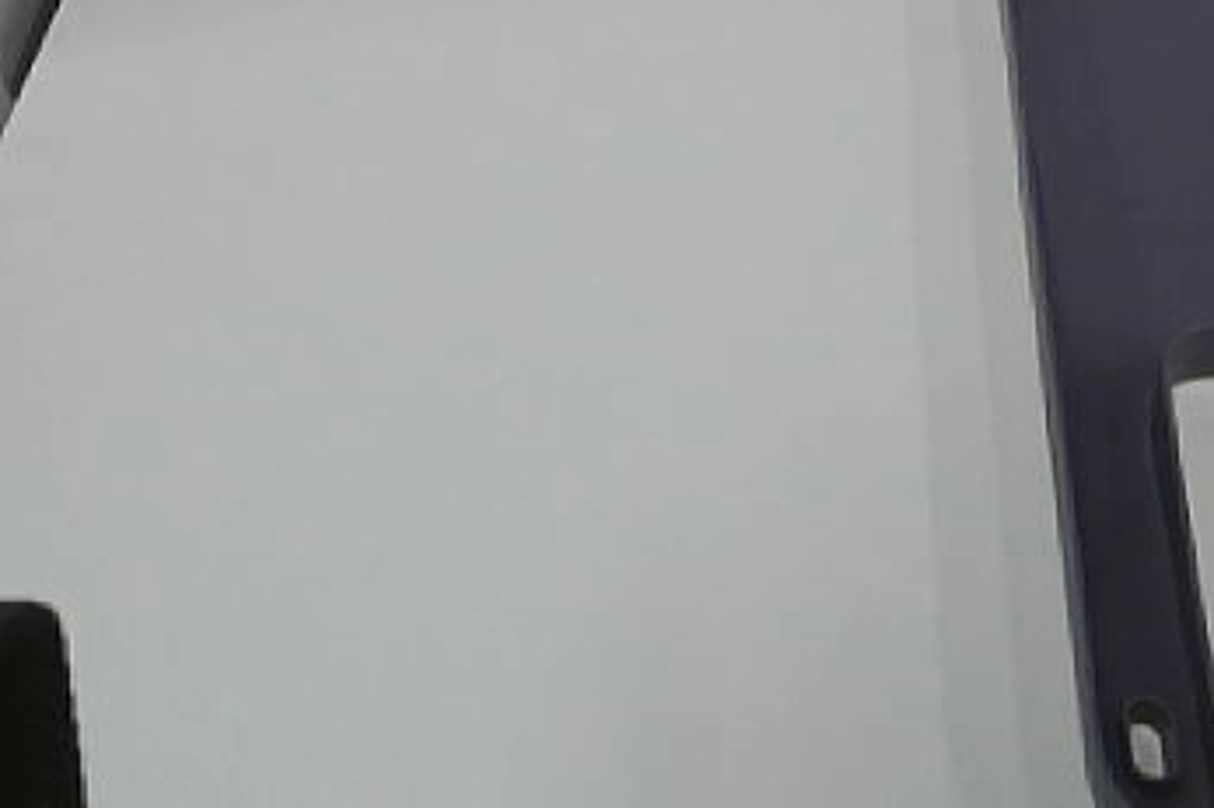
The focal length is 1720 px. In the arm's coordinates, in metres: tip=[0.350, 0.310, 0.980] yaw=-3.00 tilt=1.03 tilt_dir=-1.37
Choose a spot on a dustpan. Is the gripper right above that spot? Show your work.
Dustpan: at (1194, 162)
Going straight down, the gripper lands: below the image
Error right in the image ≈ 0.136 m
Error up in the image ≈ 0.279 m
Image right, in the arm's axes = (cos(yaw), sin(yaw)) = (cos(-3.00), sin(-3.00)) = (-0.990, -0.141)
Image up, in the arm's axes = (-sin(yaw), cos(yaw)) = (0.141, -0.990)
Move = error right · image right + error up · image up = 0.136 · (-0.990, -0.141) + 0.279 · (0.141, -0.990) = (-0.095, -0.295) m
Target = tip + move = (0.350, 0.310) + (-0.095, -0.295) = (0.255, 0.015) m
Distance to move = √((-0.095)² + (-0.295)²) = 0.310 m
Lined up (within 0.02 m)? 0.310 ≥ 0.02, so no
